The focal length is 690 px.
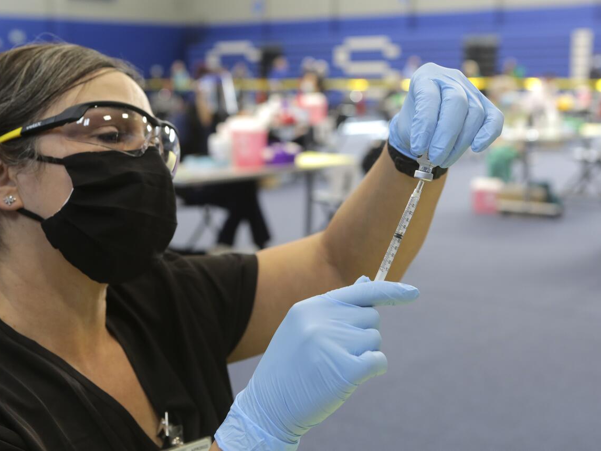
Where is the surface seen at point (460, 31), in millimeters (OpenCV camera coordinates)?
(3897, -4742, 16742)

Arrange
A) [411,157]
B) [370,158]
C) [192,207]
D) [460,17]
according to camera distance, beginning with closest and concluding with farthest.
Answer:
[411,157]
[370,158]
[192,207]
[460,17]

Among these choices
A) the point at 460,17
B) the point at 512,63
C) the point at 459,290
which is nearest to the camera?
the point at 459,290

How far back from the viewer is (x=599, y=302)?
406 centimetres

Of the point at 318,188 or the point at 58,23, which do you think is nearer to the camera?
the point at 318,188

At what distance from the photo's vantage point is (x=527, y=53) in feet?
51.2

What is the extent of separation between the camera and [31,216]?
3.90 ft

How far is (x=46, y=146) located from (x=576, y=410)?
2368mm

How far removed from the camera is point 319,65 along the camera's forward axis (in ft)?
54.0

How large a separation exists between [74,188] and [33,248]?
0.42 feet

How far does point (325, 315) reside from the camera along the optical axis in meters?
0.90

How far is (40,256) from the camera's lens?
120 cm

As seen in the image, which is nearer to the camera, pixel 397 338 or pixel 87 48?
pixel 87 48

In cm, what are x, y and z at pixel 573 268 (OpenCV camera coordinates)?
(191, 30, 480)

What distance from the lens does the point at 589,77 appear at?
44.5 feet

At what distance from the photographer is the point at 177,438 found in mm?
1209

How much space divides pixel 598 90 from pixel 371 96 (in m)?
5.57

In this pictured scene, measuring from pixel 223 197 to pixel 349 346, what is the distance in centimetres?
422

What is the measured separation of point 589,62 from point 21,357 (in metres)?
15.8

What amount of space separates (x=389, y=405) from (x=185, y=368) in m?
1.72

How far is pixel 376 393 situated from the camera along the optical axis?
9.68ft

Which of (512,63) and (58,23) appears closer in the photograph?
(512,63)

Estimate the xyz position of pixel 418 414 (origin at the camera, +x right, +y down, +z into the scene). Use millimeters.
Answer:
(470, 752, 2727)
